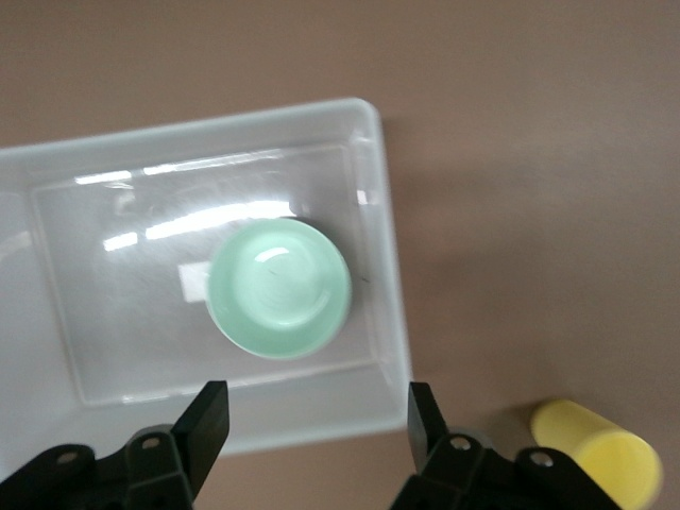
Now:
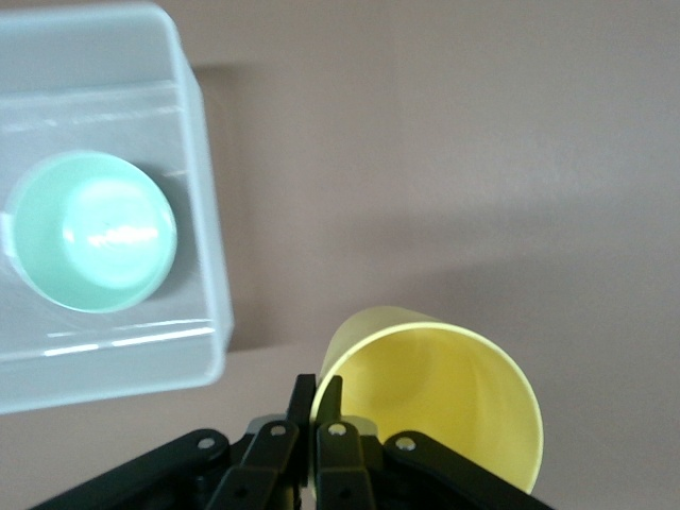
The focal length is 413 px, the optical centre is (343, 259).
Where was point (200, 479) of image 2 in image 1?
on the gripper
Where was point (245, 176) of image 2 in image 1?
[397, 224]
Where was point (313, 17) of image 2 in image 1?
[458, 69]
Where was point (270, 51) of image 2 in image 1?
[418, 105]
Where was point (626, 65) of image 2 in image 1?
out of view
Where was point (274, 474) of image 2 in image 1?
on the gripper
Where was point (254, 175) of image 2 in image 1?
[405, 222]
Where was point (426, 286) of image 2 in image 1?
[564, 316]
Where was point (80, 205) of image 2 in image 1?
[249, 257]
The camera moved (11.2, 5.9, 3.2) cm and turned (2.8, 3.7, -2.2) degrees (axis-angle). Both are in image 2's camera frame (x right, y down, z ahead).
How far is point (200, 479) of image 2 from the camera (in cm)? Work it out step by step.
In image 1: it moves with the camera, so can't triangulate
Depth by eye: about 10.6 cm
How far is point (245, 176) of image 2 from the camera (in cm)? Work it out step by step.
In image 1: (397, 224)
Lens distortion: small
Without the rotation = (397, 224) rotated by (-2.8, -3.7, 2.2) degrees = (371, 246)
Disparity in x = 371 - 245 = 126 px
Pixels from centre = 371 - 343 = 28 px
Depth = (focal length * move right - pixels from centre * move ahead) / disparity = (413 * 11.2 - 28 * 3.2) / 126 = (4625.6 - 89.6) / 126 = 4536 / 126 = 36.0 cm
